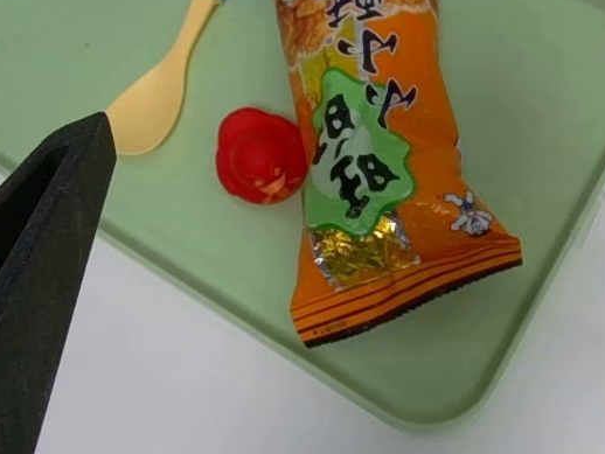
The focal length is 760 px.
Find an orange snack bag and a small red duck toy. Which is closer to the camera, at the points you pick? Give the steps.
Orange snack bag: at (405, 238), depth ≈ 31.8 cm
Small red duck toy: at (261, 151), depth ≈ 36.1 cm
Depths: 31.8 < 36.1
Closer: orange snack bag
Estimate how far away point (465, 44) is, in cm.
39.1
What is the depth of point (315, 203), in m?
0.331
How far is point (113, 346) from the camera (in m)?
0.384
